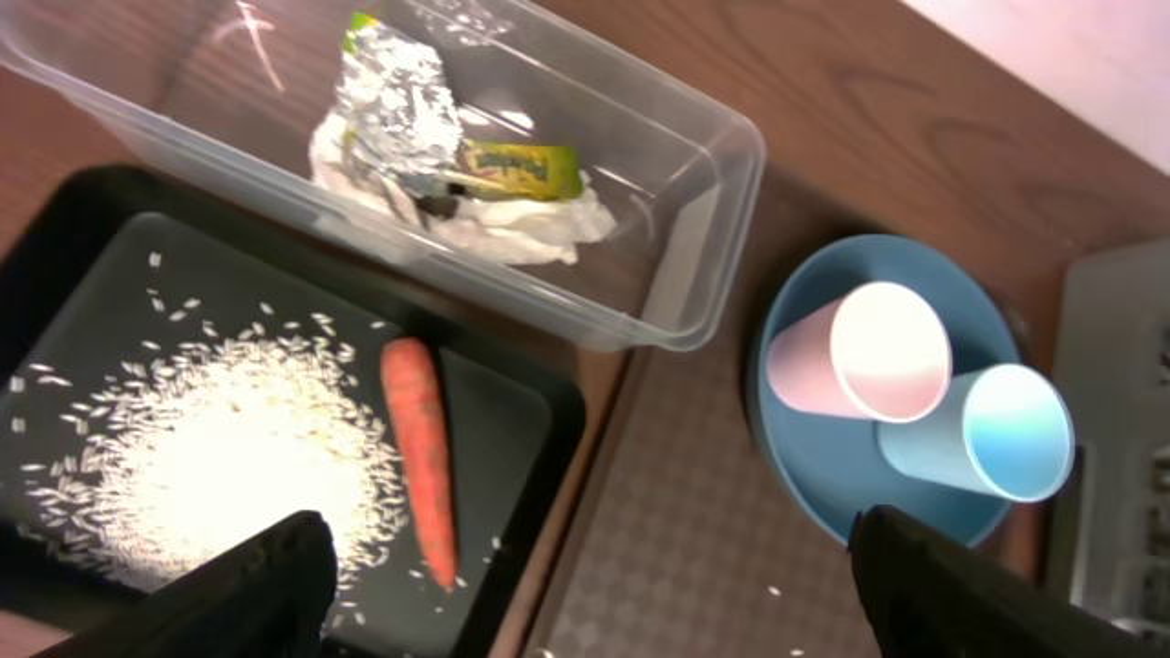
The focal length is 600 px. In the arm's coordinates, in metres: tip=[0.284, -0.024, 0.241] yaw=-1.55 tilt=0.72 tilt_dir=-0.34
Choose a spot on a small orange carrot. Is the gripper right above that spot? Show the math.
Small orange carrot: at (408, 366)
Where the gripper would land: (452, 478)
Error right in the image ≈ -0.027 m
Error up in the image ≈ 0.057 m
Image right, in the arm's axes = (cos(yaw), sin(yaw)) = (cos(-1.55), sin(-1.55)) = (0.021, -1.000)
Image up, in the arm's axes = (-sin(yaw), cos(yaw)) = (1.000, 0.021)
Move = error right × image right + error up × image up = -0.027 × (0.021, -1.000) + 0.057 × (1.000, 0.021) = (0.056, 0.028) m
Goal = tip + move = (0.284, -0.024) + (0.056, 0.028) = (0.340, 0.004) m
Distance to move = √(0.056² + 0.028²) = 0.063 m
Lined up (within 0.02 m)? 0.063 ≥ 0.02, so no
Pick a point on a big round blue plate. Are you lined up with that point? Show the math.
Big round blue plate: at (843, 481)
Where the gripper would land: (452, 478)
Error right in the image ≈ 0.253 m
Error up in the image ≈ -0.002 m
Image right, in the arm's axes = (cos(yaw), sin(yaw)) = (cos(-1.55), sin(-1.55)) = (0.021, -1.000)
Image up, in the arm's axes = (-sin(yaw), cos(yaw)) = (1.000, 0.021)
Move = error right × image right + error up × image up = 0.253 × (0.021, -1.000) + (-0.002) × (1.000, 0.021) = (0.003, -0.253) m
Goal = tip + move = (0.284, -0.024) + (0.003, -0.253) = (0.287, -0.277) m
Distance to move = √(0.003² + (-0.253)²) = 0.253 m
Lined up (within 0.02 m)? 0.253 ≥ 0.02, so no
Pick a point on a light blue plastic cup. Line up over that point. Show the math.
Light blue plastic cup: at (989, 445)
Where the gripper would land: (452, 478)
Error right in the image ≈ 0.320 m
Error up in the image ≈ 0.021 m
Image right, in the arm's axes = (cos(yaw), sin(yaw)) = (cos(-1.55), sin(-1.55)) = (0.021, -1.000)
Image up, in the arm's axes = (-sin(yaw), cos(yaw)) = (1.000, 0.021)
Move = error right × image right + error up × image up = 0.320 × (0.021, -1.000) + 0.021 × (1.000, 0.021) = (0.028, -0.320) m
Goal = tip + move = (0.284, -0.024) + (0.028, -0.320) = (0.312, -0.344) m
Distance to move = √(0.028² + (-0.320)²) = 0.321 m
Already lined up (within 0.02 m)? 0.321 ≥ 0.02, so no
